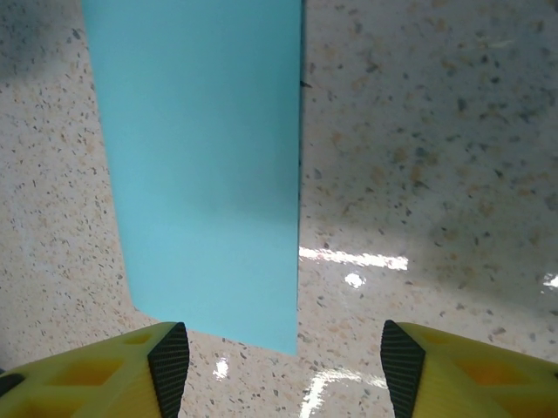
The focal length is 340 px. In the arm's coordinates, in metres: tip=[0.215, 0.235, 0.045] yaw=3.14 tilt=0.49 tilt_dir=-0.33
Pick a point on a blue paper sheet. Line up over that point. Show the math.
Blue paper sheet: at (196, 77)
Where the gripper would land: (331, 278)
Gap right in the picture: about -0.053 m
Gap up in the picture: about 0.071 m
Picture right, in the arm's axes = (cos(yaw), sin(yaw)) = (cos(3.14), sin(3.14)) = (-1.000, 0.002)
Picture up, in the arm's axes = (-sin(yaw), cos(yaw)) = (-0.002, -1.000)
Move = gap right * picture right + gap up * picture up = -0.053 * (-1.000, 0.002) + 0.071 * (-0.002, -1.000) = (0.053, -0.071) m
Target = tip + move = (0.215, 0.235) + (0.053, -0.071) = (0.268, 0.164) m
Distance to move = sqrt(0.053^2 + (-0.071)^2) = 0.089 m
Lined up already (within 0.02 m)? 0.089 >= 0.02, so no
